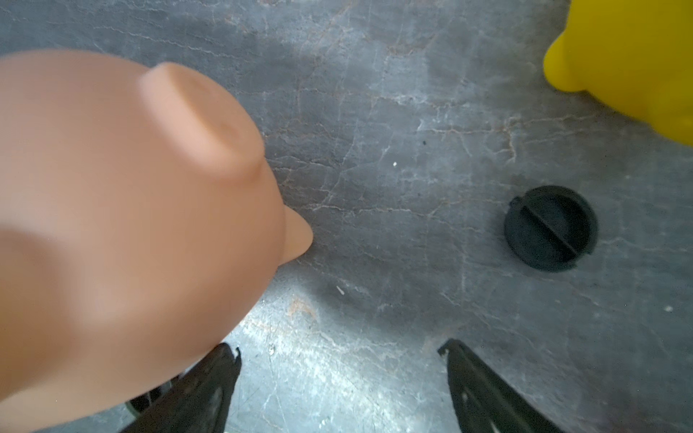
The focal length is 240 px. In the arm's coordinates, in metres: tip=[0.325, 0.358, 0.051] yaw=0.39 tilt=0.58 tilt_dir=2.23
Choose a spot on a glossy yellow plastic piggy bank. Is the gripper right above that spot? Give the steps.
Glossy yellow plastic piggy bank: pixel (619, 55)
Where the gripper would land: (352, 321)
Gap right in the image ≈ 0.097 m
Gap up in the image ≈ 0.101 m
Image right, in the arm's axes = (cos(yaw), sin(yaw)) = (cos(0.39), sin(0.39)) = (0.925, 0.380)
Image up, in the arm's axes = (-sin(yaw), cos(yaw)) = (-0.380, 0.925)
Move = gap right * image right + gap up * image up = 0.097 * (0.925, 0.380) + 0.101 * (-0.380, 0.925) = (0.051, 0.130) m
New position = tip + move = (0.325, 0.358) + (0.051, 0.130) = (0.376, 0.488) m
Length of the move = sqrt(0.051^2 + 0.130^2) = 0.140 m
Lined up (within 0.02 m)? 0.140 >= 0.02, so no
